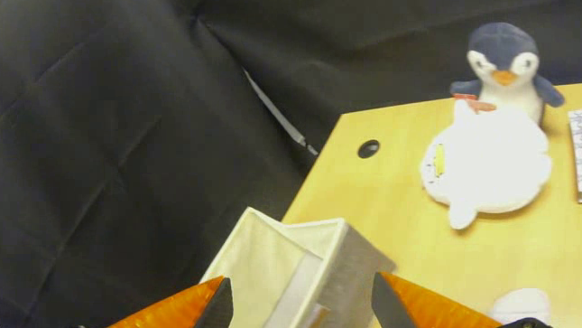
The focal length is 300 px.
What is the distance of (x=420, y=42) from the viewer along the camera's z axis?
0.549 m

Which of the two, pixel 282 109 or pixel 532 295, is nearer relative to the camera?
pixel 532 295

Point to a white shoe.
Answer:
(522, 305)

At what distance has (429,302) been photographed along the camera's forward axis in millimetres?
101

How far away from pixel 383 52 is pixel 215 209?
75.2cm

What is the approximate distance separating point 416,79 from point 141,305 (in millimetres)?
1112

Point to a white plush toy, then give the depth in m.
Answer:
[487, 164], 0.307 m

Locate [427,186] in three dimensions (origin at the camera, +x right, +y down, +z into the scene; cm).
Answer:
(21.3, 4.1, 42.9)

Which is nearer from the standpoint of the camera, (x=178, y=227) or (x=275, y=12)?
(x=275, y=12)

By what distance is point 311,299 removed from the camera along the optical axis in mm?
250

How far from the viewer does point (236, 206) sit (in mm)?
1012

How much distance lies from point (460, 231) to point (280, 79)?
769mm

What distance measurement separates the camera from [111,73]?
771mm

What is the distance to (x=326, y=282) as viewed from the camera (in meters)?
0.267

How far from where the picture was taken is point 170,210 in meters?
0.884

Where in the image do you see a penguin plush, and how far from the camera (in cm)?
[506, 68], 28.8 cm

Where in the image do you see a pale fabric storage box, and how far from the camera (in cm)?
[305, 304], 24.7 cm

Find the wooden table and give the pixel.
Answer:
(553, 258)

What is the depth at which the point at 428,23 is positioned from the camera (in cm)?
49.5

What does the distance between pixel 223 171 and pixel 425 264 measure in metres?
0.753

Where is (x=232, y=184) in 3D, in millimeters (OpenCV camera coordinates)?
(-201, 82, 1000)

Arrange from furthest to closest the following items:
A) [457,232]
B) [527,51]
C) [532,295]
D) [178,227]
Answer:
[178,227] → [457,232] → [527,51] → [532,295]
